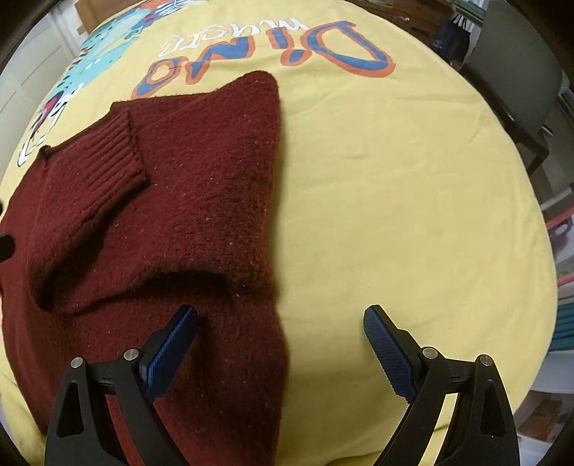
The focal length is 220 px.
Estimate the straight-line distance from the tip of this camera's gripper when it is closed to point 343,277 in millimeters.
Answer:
40

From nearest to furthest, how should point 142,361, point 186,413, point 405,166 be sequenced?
1. point 142,361
2. point 186,413
3. point 405,166

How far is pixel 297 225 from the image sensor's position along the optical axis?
0.142m

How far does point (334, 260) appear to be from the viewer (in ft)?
0.444

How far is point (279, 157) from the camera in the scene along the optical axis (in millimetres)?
155

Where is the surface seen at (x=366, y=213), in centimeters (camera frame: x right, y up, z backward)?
(5.6, 2.2, -14.2)

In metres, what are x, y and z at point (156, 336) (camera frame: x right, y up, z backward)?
(-0.056, -0.040, -0.081)

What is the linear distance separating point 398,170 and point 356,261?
8.2cm

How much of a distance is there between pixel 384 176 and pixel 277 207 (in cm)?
8.3

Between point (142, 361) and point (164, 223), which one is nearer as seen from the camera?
point (142, 361)

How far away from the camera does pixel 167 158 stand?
0.142 m

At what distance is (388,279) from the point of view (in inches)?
5.15

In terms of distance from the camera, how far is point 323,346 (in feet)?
0.403

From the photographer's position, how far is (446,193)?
5.69 inches

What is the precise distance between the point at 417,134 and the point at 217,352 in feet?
0.773

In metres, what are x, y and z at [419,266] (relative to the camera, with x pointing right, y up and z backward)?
(0.094, -0.014, -0.132)

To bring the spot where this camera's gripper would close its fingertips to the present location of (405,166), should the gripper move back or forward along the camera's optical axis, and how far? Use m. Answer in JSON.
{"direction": "forward", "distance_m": 0.021}

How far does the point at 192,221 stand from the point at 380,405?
166 millimetres

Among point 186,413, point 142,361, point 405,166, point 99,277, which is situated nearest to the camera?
point 142,361

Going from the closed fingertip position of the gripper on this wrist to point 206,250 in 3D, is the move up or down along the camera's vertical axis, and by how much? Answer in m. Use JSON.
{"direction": "up", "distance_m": 0.034}

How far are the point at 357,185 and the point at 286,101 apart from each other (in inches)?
4.00

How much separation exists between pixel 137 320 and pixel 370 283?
0.155 metres

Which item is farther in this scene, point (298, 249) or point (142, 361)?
point (298, 249)

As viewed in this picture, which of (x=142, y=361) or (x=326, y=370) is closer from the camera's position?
(x=142, y=361)

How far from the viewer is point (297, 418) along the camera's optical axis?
11.1cm

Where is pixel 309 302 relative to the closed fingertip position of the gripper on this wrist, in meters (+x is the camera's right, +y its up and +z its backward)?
(0.015, 0.002, -0.001)

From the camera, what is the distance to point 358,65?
186mm
